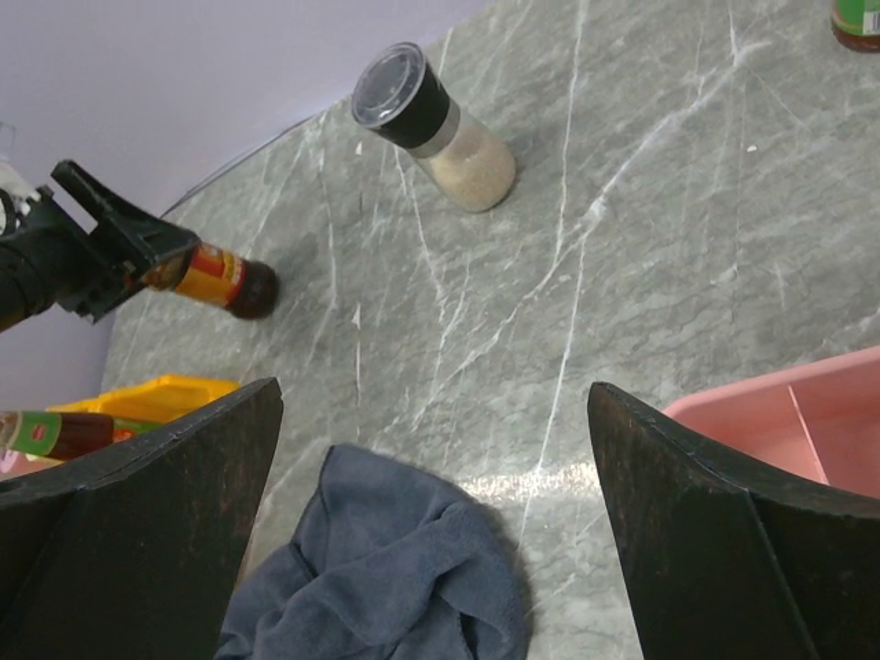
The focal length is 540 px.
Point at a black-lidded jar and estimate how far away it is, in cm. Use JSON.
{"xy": [402, 102], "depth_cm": 34.1}
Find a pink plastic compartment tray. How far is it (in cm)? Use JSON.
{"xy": [802, 399], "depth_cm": 23.1}
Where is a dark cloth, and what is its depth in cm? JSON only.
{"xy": [395, 569], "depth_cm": 35.7}
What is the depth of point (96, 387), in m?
0.811
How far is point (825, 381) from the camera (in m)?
0.215
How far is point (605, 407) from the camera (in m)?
0.134
